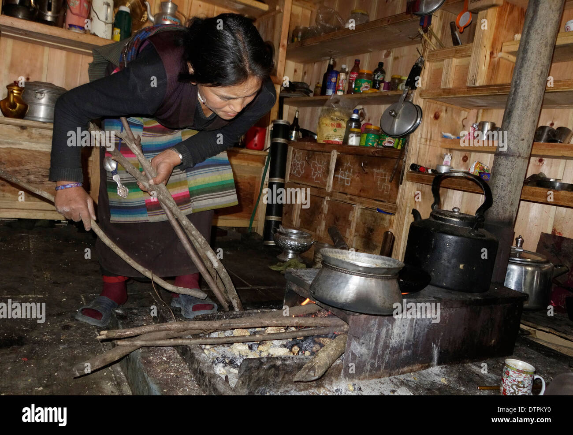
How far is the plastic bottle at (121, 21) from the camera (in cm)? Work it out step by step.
Endpoints: (124, 5), (121, 40)
Real size ≈ 29.5 cm
Size in the image = sqrt((124 - 121)^2 + (40 - 5)^2) = 35 px
Focal length ≈ 410 px
Depth = focal length * real size / size in the image = 410 * 29.5 / 35 = 345.6 cm
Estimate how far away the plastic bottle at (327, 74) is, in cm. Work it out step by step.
Endpoints: (332, 57), (321, 95)
Real size ≈ 39.4 cm
Size in the image = sqrt((332 - 321)^2 + (95 - 57)^2) = 40 px
Depth = focal length * real size / size in the image = 410 * 39.4 / 40 = 403.9 cm
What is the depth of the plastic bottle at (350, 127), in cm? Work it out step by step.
Endpoints: (354, 108), (351, 145)
Real size ≈ 32.7 cm
Size in the image = sqrt((354 - 351)^2 + (145 - 108)^2) = 37 px
Depth = focal length * real size / size in the image = 410 * 32.7 / 37 = 362.4 cm
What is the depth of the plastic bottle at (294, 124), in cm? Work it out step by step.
Endpoints: (296, 110), (294, 141)
Real size ≈ 32.7 cm
Size in the image = sqrt((296 - 294)^2 + (141 - 110)^2) = 31 px
Depth = focal length * real size / size in the image = 410 * 32.7 / 31 = 432.5 cm
